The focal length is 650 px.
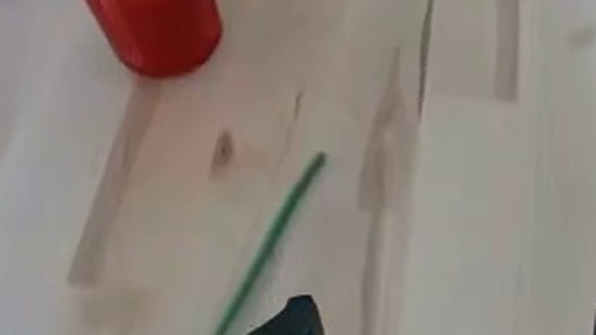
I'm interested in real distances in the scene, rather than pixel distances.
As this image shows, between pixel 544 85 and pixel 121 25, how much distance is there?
190 mm

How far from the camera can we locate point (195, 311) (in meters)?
0.258

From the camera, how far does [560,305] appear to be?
9.54 inches

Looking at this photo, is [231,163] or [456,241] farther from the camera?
[231,163]

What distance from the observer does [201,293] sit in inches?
10.29

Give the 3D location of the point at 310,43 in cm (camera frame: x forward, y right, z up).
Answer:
(31.9, 0.7, 5.9)

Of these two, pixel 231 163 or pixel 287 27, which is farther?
pixel 287 27

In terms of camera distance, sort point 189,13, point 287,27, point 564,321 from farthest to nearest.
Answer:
point 287,27 → point 189,13 → point 564,321

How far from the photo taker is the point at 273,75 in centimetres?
31.1

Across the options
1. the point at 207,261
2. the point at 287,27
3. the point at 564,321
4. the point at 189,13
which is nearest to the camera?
the point at 564,321

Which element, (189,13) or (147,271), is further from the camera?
(189,13)

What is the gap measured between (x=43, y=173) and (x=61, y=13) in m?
0.090

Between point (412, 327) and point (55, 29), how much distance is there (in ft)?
0.730

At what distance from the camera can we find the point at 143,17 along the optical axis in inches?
11.32

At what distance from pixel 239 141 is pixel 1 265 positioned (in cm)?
10.6

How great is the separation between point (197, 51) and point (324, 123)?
67 millimetres

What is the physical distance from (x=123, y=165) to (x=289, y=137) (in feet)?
0.236

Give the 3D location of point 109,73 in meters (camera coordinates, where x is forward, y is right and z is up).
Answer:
(0.321, -0.085, 0.043)

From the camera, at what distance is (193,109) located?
30.6 centimetres

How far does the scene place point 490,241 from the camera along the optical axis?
0.259m

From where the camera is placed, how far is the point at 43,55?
1.080 feet

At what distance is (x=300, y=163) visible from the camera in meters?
0.287

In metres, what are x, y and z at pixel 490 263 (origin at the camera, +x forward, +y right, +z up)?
(0.254, 0.078, -0.039)
